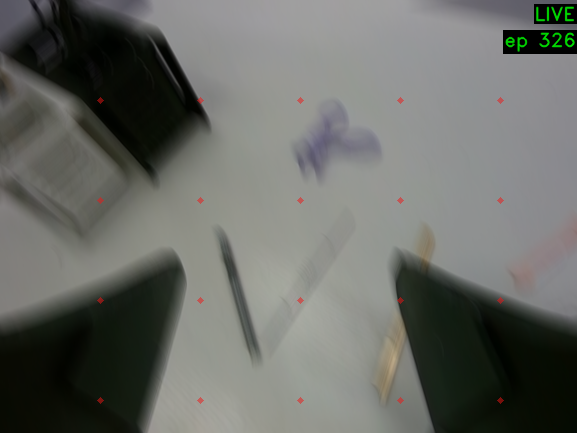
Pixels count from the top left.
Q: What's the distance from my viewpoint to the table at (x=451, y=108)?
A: Around 0.400 m
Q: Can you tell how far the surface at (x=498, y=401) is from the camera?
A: Around 0.074 m
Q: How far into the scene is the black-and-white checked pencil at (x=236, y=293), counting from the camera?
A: Around 0.341 m
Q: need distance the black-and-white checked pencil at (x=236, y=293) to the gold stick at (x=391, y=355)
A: Around 0.149 m
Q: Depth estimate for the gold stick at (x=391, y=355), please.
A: Around 0.291 m
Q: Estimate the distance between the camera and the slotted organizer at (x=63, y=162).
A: Around 0.349 m
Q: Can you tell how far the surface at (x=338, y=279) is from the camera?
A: Around 0.335 m
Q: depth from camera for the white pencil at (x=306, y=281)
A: Around 0.336 m
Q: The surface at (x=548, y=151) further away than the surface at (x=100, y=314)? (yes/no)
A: Yes
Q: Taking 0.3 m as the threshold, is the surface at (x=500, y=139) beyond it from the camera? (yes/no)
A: Yes
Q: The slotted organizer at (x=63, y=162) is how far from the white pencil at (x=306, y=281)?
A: Around 0.267 m
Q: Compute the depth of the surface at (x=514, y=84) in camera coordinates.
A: Around 0.399 m
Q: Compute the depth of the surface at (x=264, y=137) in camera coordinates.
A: Around 0.436 m
